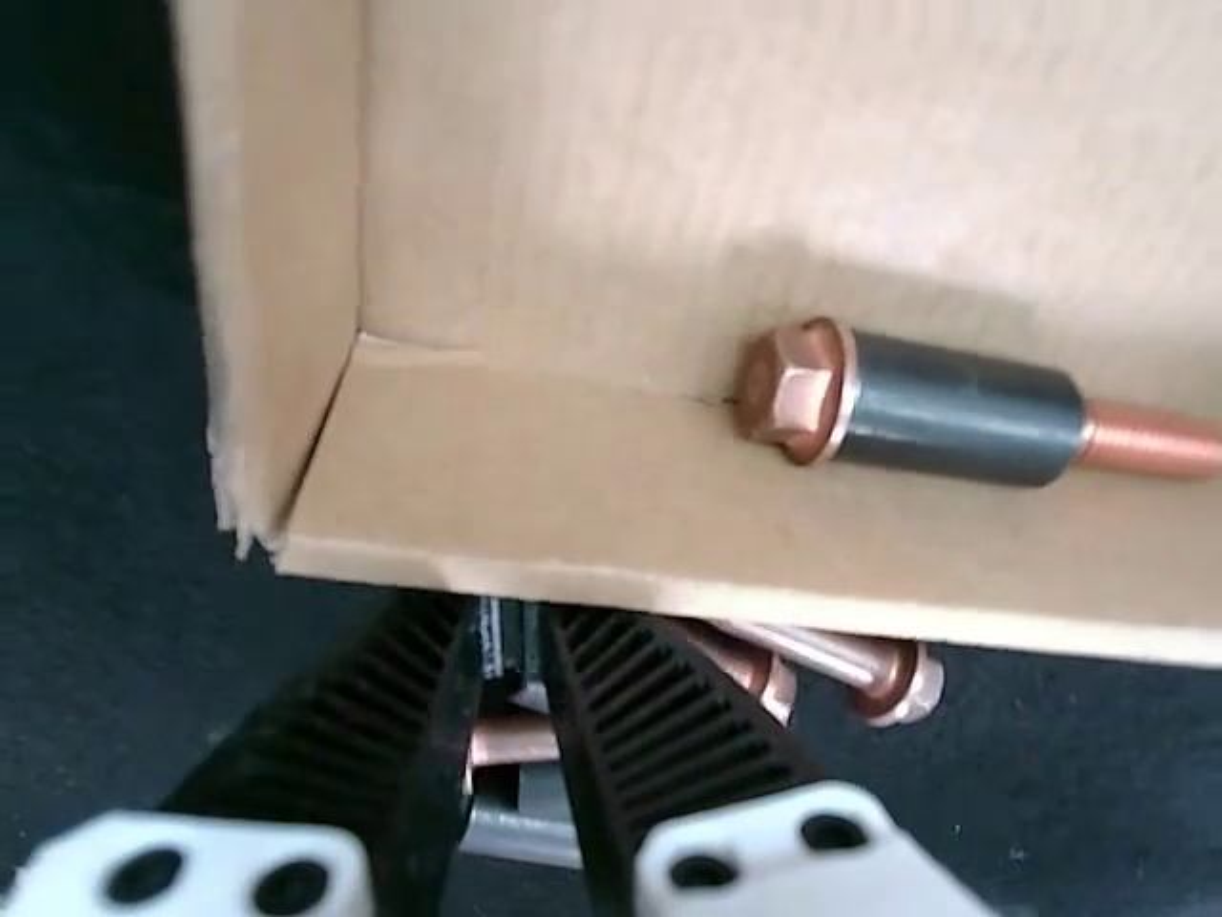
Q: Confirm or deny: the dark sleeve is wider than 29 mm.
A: No.
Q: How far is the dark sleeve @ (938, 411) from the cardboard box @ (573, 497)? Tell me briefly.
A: 54 mm or so.
